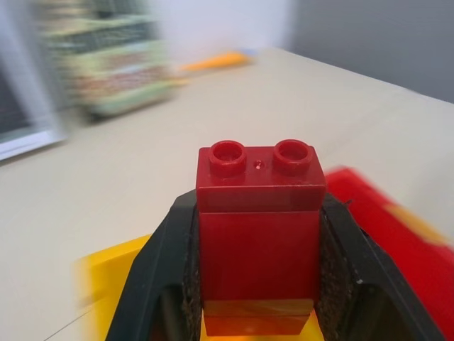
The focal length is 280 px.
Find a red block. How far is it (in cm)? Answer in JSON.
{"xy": [260, 195], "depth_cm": 7.0}
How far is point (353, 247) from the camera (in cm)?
6.2
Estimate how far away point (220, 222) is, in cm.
7.4
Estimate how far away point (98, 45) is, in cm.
41.4
